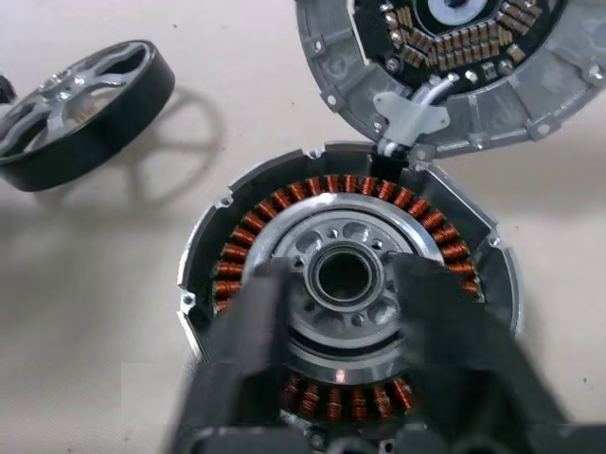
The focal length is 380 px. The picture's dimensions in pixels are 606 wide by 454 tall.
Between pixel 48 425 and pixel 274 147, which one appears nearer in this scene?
pixel 48 425

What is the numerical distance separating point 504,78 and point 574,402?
0.094 metres

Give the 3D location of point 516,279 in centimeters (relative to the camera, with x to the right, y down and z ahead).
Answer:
(5.7, 1.4, 9.6)

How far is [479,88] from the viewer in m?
0.107

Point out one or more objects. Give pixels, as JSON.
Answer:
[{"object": "short pale wire", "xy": [437, 91]}]

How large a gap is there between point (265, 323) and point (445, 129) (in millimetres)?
81

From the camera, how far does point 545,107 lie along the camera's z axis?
0.335 ft

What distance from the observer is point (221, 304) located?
107 millimetres

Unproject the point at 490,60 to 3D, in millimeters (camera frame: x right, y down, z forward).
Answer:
(54, -47, 104)

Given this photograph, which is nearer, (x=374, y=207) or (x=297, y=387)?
(x=297, y=387)

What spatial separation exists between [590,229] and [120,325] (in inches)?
6.56

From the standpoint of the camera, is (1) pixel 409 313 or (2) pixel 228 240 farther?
(2) pixel 228 240

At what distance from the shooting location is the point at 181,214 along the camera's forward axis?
0.149 m

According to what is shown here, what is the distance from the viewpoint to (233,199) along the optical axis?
0.120 metres

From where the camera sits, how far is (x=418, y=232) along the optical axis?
11.2cm

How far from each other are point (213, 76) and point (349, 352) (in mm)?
157

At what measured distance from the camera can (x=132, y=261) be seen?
140mm

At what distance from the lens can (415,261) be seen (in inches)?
3.53
